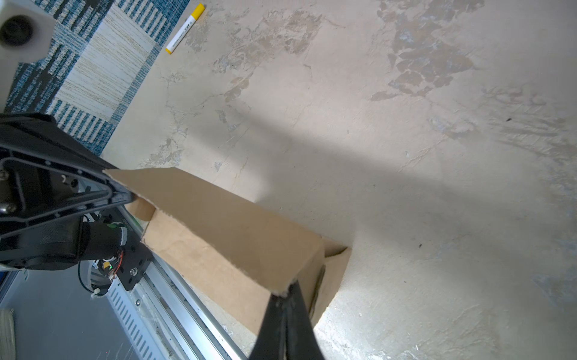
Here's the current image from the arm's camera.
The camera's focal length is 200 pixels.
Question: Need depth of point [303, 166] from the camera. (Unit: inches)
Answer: 11.7 inches.

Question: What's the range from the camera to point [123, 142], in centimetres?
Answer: 49.9 centimetres.

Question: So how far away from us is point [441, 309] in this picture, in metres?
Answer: 0.202 metres.

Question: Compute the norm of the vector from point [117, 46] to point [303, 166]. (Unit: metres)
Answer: 0.595 metres.

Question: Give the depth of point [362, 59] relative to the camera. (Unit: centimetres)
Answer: 30.3 centimetres.

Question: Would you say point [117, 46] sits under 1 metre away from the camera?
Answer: Yes.

